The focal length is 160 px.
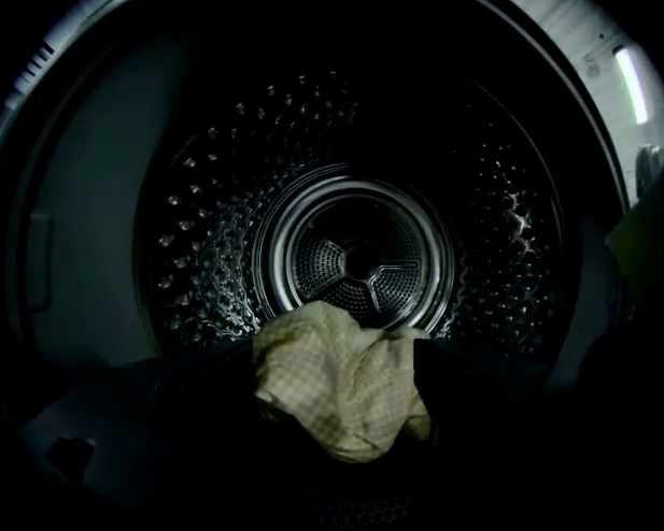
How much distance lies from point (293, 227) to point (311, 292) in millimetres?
191

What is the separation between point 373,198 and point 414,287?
0.982 feet

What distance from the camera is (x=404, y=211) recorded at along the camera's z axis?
1.494 feet

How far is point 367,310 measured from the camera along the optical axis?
0.458 m

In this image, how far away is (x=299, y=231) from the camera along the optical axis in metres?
0.450

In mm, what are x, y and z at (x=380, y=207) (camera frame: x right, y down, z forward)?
(146, -175, 462)

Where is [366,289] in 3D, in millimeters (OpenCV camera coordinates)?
(99, 70, 459)

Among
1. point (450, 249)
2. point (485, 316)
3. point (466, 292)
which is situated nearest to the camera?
point (485, 316)

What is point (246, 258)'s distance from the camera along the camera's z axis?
14.67 inches

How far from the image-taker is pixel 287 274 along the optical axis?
1.457 feet

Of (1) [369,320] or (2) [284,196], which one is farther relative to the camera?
(1) [369,320]

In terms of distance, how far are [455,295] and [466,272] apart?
75 mm

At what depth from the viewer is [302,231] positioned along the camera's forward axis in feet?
1.486

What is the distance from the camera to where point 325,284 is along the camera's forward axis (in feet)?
1.489

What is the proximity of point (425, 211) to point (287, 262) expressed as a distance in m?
0.439

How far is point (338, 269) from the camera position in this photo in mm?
456

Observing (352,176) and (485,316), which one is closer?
(485,316)

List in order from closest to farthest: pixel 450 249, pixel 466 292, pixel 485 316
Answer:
pixel 485 316
pixel 466 292
pixel 450 249

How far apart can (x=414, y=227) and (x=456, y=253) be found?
0.152 m

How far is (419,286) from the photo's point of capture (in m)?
0.460

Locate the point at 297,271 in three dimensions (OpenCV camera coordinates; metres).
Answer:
(-0.097, 0.017, 0.452)

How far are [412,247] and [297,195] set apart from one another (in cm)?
37.2
